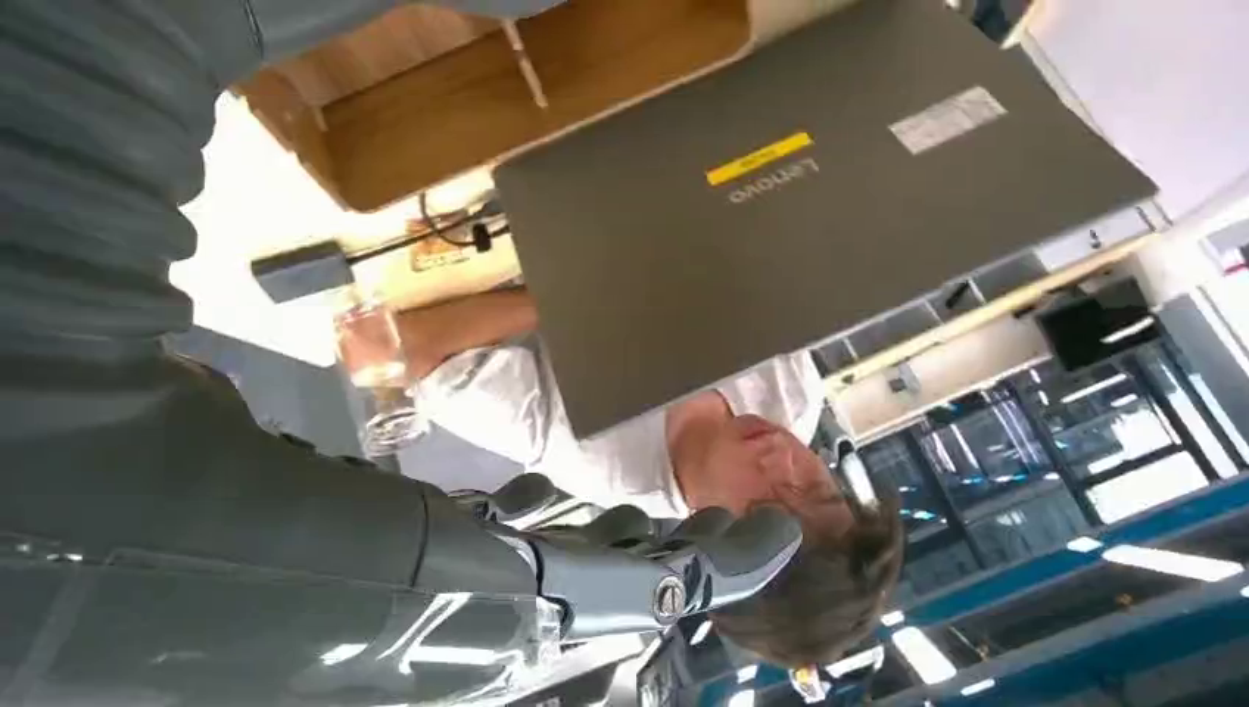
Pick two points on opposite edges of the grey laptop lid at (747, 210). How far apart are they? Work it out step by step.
Physical span ≈ 35.4 cm
Edge pixels: (539, 301), (1045, 82)
Span in the image = √((1045 - 539)² + (301 - 82)²) = 551 px
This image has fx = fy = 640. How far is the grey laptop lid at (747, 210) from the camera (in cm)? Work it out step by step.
Depth = focal length · physical span / span in the image = 640 · 35.4 / 551 = 41.1 cm
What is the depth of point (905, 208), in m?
0.386
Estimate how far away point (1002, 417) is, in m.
4.717
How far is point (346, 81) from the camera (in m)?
0.287
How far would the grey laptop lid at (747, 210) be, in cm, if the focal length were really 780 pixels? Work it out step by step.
Depth = focal length · physical span / span in the image = 780 · 35.4 / 551 = 50.1 cm
